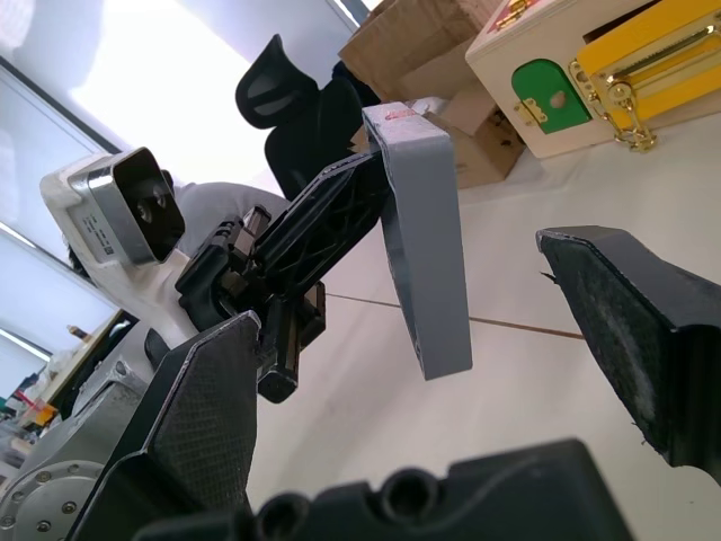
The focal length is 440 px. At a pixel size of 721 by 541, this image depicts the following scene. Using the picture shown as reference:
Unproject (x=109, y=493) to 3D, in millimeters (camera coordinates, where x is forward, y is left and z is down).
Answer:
(62, 35, 32)

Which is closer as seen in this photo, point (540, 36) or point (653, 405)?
point (653, 405)

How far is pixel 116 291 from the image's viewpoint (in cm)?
16.1

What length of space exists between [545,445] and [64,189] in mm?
163

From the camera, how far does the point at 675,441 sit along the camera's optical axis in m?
0.07

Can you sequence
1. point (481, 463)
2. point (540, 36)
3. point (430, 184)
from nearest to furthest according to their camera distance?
1. point (481, 463)
2. point (430, 184)
3. point (540, 36)

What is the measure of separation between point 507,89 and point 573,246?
15.26 inches

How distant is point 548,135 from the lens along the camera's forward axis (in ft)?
1.42

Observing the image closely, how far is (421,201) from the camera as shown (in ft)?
0.38

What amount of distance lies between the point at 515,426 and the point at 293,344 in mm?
148

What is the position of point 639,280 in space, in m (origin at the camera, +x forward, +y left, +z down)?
(0.067, -0.043, 0.002)

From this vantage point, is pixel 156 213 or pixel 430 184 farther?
pixel 156 213

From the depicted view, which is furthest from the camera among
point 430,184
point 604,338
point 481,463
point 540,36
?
point 540,36

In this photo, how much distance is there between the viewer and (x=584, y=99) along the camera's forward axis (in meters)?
0.38

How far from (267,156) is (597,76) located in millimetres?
750

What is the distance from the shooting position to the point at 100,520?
0.06 m

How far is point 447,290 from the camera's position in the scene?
126mm

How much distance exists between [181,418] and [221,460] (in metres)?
0.01

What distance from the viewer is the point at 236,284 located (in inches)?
6.80

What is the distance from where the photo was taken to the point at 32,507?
173mm

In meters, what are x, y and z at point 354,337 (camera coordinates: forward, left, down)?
(0.422, 0.006, 0.067)

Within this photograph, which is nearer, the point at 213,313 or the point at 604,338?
the point at 604,338

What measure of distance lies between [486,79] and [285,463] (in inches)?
15.50
